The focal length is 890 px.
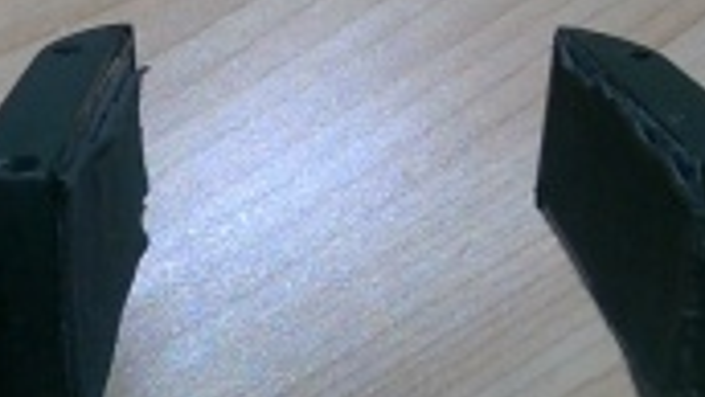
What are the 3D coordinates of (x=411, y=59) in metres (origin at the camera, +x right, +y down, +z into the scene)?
(0.011, -0.027, 0.169)

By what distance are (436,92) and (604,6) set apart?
4.6cm

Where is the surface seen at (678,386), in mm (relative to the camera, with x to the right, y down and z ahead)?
(30, 17, 86)

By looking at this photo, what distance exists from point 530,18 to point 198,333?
0.093m

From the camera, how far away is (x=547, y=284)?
0.156 m

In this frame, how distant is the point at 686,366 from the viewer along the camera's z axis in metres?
0.084

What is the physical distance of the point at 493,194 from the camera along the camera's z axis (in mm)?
161

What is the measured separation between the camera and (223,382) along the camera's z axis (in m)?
0.136

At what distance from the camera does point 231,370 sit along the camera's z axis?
0.137 metres

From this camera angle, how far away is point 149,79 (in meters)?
0.154

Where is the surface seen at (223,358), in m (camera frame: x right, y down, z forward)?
(-0.020, 0.024, 0.137)

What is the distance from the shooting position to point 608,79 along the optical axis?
9.4 cm

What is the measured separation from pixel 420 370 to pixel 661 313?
0.063 metres

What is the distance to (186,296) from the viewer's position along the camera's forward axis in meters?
0.140

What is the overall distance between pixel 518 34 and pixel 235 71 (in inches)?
2.29

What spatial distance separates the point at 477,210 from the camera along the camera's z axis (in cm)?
15.9
